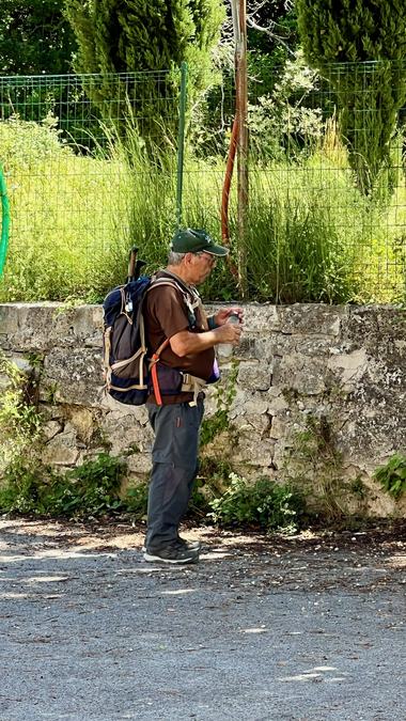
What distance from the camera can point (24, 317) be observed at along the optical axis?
19.4 meters

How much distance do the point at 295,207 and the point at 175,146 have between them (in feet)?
6.21

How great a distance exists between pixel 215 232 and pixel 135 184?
800 millimetres

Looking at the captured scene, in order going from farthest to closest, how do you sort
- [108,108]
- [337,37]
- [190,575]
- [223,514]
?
[337,37]
[108,108]
[223,514]
[190,575]

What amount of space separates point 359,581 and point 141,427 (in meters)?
4.14

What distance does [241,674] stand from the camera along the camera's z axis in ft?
36.9

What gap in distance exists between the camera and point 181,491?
15.6 m

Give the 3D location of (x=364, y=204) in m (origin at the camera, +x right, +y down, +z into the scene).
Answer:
(1.08, -1.04, 18.69)

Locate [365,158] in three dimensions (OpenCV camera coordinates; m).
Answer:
(1.11, -1.38, 19.08)

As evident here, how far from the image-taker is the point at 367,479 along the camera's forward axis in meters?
17.5

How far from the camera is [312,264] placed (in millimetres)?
18297

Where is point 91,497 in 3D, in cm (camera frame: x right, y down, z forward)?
(-74, 91, 1867)

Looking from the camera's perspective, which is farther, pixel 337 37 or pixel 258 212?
pixel 337 37

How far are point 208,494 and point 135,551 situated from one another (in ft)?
5.88

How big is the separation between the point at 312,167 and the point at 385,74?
4.28 feet

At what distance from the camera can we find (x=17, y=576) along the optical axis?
15.2 metres

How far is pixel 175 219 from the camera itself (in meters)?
19.4

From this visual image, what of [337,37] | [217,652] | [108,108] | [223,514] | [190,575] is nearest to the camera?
[217,652]

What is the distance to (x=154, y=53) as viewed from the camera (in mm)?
29172

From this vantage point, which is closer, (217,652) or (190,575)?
(217,652)

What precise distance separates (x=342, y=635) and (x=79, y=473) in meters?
6.53

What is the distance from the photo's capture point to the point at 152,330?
50.9ft

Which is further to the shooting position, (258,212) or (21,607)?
(258,212)
